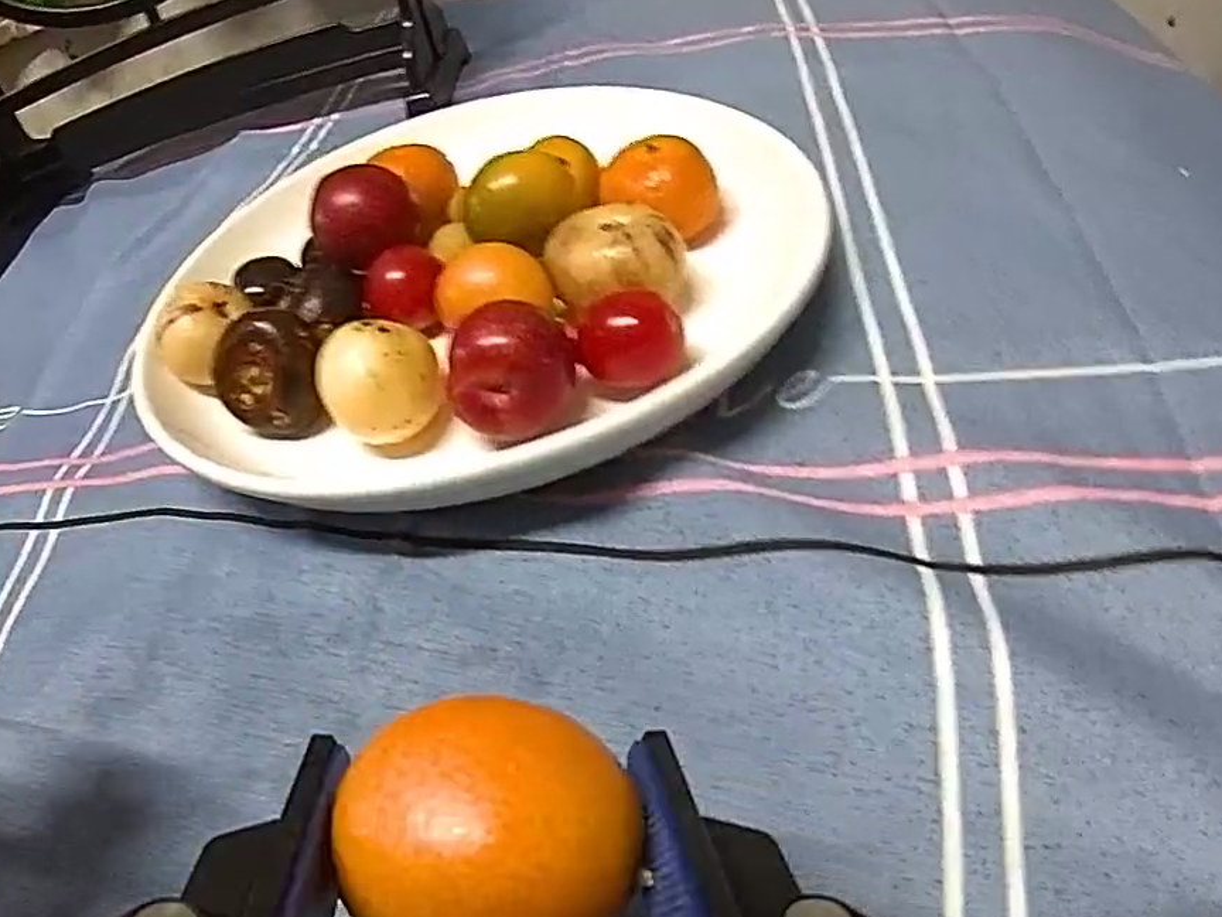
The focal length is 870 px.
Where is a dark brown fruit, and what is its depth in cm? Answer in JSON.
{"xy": [266, 357], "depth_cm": 26.9}
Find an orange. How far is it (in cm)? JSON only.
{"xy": [487, 824], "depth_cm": 9.3}
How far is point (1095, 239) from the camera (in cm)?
24.1
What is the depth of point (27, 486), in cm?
33.1
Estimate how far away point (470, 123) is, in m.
0.374
